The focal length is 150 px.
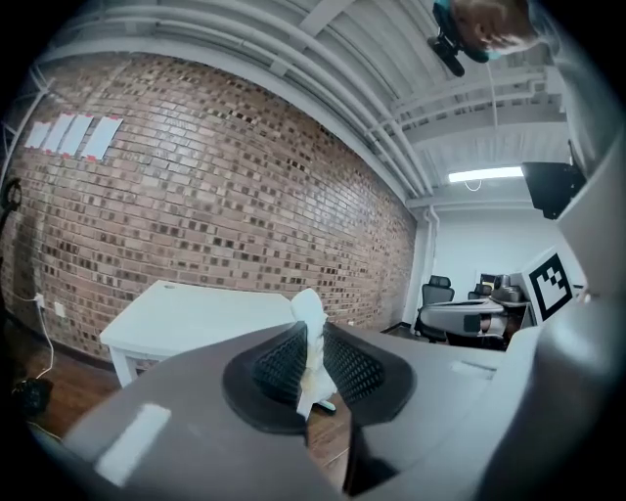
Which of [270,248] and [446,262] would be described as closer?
[270,248]

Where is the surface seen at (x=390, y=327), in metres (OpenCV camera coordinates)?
(1.469, 1.469, 2.390)

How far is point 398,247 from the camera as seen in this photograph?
230.7cm

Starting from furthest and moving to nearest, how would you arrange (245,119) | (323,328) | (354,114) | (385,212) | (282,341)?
1. (385,212)
2. (354,114)
3. (245,119)
4. (323,328)
5. (282,341)

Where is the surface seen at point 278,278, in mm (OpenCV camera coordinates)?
(-254, 214, 1056)

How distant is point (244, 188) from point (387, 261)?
2.073 m

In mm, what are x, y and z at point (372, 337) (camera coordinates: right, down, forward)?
(35, 52, 76)

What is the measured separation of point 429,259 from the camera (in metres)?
2.430

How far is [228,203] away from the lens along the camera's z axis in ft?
2.703

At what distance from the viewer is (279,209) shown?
1033mm

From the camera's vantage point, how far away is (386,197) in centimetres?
200.5

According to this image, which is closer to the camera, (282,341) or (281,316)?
(282,341)

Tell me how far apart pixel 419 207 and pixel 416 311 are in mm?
2053

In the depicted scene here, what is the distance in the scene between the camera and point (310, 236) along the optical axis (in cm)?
121.0

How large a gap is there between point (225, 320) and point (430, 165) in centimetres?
326.7

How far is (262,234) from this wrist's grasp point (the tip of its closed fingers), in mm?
944

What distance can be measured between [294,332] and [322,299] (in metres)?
1.305

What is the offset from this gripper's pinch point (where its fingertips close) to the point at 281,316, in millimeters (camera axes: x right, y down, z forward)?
(-163, 278, 569)

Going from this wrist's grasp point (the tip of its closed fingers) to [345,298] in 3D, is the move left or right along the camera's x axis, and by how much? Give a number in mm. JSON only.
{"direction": "right", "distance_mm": 351}

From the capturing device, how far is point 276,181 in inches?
39.51

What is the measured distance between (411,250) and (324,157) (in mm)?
2631

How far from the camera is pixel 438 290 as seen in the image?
175.3 cm

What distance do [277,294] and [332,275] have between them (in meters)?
0.569

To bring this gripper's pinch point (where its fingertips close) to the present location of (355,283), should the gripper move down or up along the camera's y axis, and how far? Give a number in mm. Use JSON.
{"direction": "down", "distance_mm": 333}

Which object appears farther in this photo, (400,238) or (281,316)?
(400,238)

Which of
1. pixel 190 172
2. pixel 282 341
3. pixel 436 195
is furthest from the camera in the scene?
pixel 436 195

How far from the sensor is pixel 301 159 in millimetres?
1116
